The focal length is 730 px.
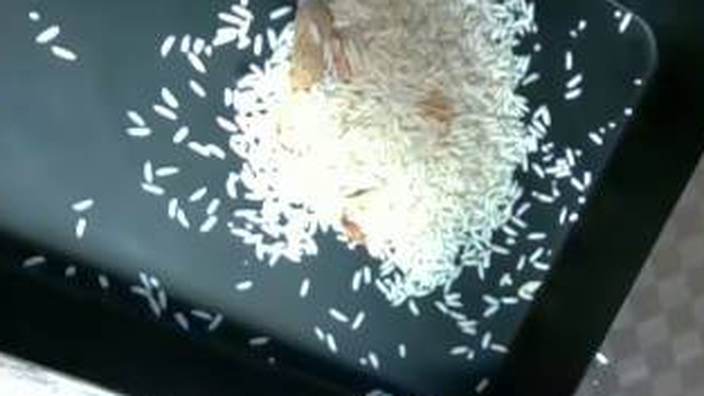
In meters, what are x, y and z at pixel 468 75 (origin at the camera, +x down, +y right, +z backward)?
(-0.042, 0.040, -0.247)

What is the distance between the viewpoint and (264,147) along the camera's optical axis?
24.6 cm

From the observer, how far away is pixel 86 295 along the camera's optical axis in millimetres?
249

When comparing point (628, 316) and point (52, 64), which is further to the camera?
point (628, 316)

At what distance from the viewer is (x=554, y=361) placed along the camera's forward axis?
253 millimetres

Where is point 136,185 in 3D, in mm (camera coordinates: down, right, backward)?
(-4, -66, -245)

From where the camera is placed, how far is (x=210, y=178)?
0.808 feet

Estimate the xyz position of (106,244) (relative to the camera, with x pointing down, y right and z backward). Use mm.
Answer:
(15, -75, -247)

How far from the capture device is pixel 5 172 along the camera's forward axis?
24.1 centimetres

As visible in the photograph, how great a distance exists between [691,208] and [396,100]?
0.121m

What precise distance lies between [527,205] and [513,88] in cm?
4.2

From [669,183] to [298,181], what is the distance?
0.414 feet

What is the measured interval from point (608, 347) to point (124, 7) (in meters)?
0.204

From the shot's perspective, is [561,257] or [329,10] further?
[561,257]

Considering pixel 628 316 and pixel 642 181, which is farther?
pixel 628 316

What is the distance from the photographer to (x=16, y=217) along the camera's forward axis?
244 millimetres

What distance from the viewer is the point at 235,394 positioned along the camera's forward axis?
0.243 meters

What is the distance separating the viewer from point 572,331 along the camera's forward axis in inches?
9.91

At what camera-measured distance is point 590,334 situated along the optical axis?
0.246 m

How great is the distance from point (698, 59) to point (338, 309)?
0.152 metres

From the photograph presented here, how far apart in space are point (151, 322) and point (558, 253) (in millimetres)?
142
